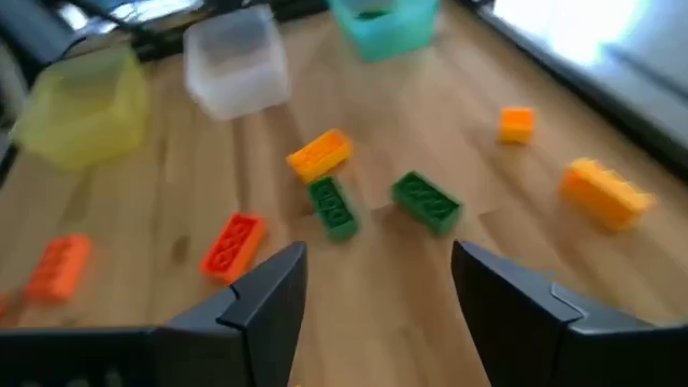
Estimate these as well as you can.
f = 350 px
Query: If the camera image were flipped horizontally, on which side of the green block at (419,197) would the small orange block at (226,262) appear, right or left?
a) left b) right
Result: b)
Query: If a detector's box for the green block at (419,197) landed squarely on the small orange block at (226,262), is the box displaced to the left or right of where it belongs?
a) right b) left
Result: b)
